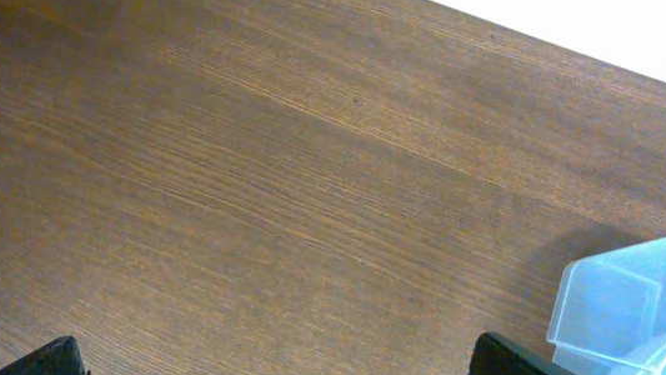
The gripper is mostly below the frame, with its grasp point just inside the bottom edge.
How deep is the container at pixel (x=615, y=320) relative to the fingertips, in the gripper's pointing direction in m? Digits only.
0.17
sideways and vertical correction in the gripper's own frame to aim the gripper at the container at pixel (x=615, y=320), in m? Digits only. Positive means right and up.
[+0.25, -0.14]
